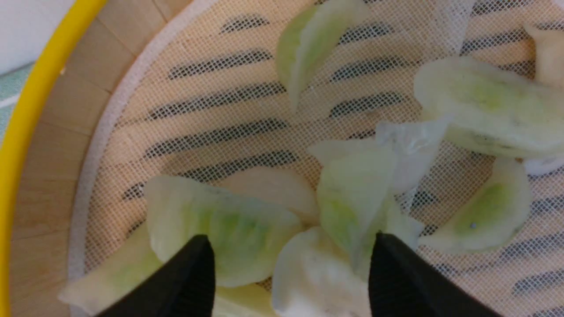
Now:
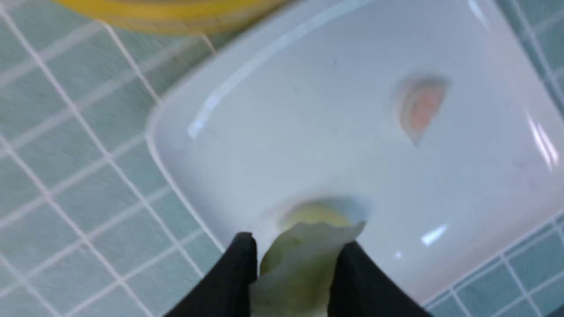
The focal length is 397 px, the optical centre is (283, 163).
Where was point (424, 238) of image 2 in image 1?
out of view
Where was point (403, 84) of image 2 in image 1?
out of view
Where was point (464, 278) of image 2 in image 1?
out of view
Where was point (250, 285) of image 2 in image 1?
on the gripper
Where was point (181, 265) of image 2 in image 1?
out of view
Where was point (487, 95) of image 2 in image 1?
out of view
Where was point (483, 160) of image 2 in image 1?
out of view
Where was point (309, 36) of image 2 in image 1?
out of view
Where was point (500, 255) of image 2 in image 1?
out of view
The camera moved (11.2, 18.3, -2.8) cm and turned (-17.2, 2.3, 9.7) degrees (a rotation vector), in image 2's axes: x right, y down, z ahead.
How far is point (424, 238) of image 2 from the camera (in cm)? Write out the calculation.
Match in image 1: out of view, so can't triangulate
Estimated depth ≈ 28.7 cm
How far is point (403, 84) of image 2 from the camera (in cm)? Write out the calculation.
Match in image 1: out of view, so can't triangulate
Estimated depth ≈ 25.4 cm
